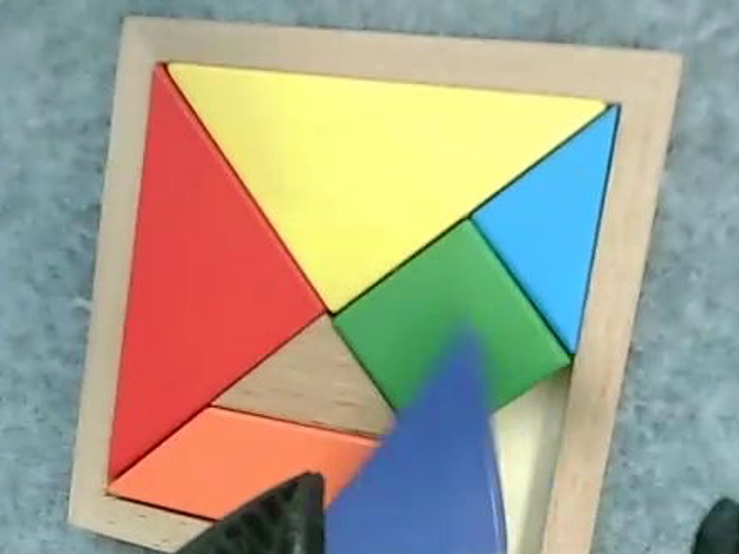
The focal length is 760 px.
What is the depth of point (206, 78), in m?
0.168
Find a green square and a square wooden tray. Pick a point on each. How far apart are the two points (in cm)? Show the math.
Green square: at (441, 310), depth ≈ 15.5 cm
Square wooden tray: at (610, 356), depth ≈ 14.9 cm
Difference in the image plane ≈ 3.4 cm
Depth difference = 15.5 − 14.9 = 0.6 cm
Distance = √(difference in the image plane² + depth difference²) = √(3.4² + 0.6²) = 3.5 cm
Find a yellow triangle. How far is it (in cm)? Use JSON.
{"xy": [359, 152], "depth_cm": 15.9}
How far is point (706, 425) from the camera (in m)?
0.153
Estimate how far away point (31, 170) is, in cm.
19.2
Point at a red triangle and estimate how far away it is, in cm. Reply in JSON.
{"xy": [209, 287], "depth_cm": 17.0}
